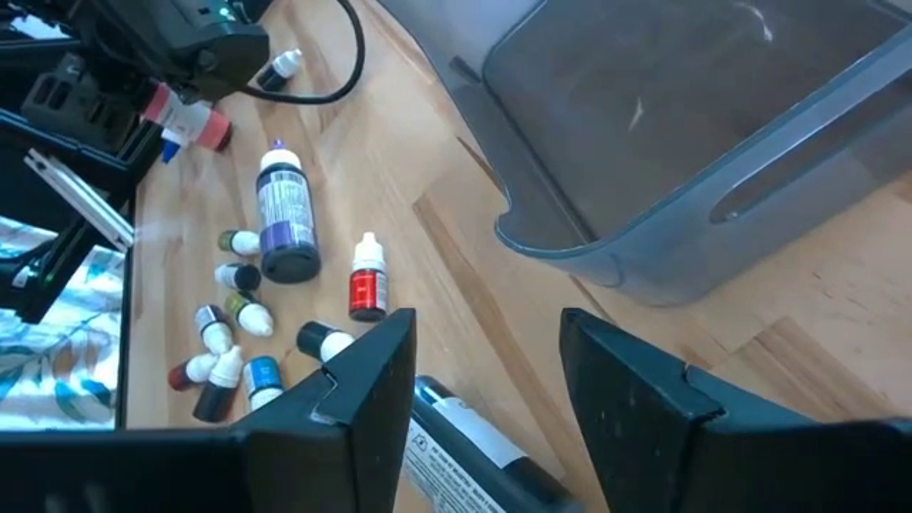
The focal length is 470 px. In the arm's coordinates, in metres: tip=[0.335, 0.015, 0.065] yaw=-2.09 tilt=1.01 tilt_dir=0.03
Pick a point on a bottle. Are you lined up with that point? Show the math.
Bottle: at (368, 265)
Where the gripper would land if it went straight down: (621, 378)
Error right in the image ≈ -0.116 m
Error up in the image ≈ 0.067 m
Image right, in the arm's axes = (cos(yaw), sin(yaw)) = (cos(-2.09), sin(-2.09)) = (-0.496, -0.868)
Image up, in the arm's axes = (-sin(yaw), cos(yaw)) = (0.868, -0.496)
Move = error right · image right + error up · image up = -0.116 · (-0.496, -0.868) + 0.067 · (0.868, -0.496) = (0.116, 0.067) m
Target = tip + move = (0.335, 0.015) + (0.116, 0.067) = (0.451, 0.082) m
Length of the move = √(0.116² + 0.067²) = 0.134 m
Lined up (within 0.02 m)? 0.134 ≥ 0.02, so no
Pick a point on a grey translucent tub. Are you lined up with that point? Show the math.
Grey translucent tub: at (688, 123)
Where the gripper would land if it went straight down: (621, 378)
Error right in the image ≈ 0.040 m
Error up in the image ≈ 0.092 m
Image right, in the arm's axes = (cos(yaw), sin(yaw)) = (cos(-2.09), sin(-2.09)) = (-0.496, -0.868)
Image up, in the arm's axes = (-sin(yaw), cos(yaw)) = (0.868, -0.496)
Move = error right · image right + error up · image up = 0.040 · (-0.496, -0.868) + 0.092 · (0.868, -0.496) = (0.060, -0.080) m
Target = tip + move = (0.335, 0.015) + (0.060, -0.080) = (0.395, -0.065) m
Length of the move = √(0.060² + (-0.080)²) = 0.100 m
Lined up (within 0.02 m)? 0.100 ≥ 0.02, so no
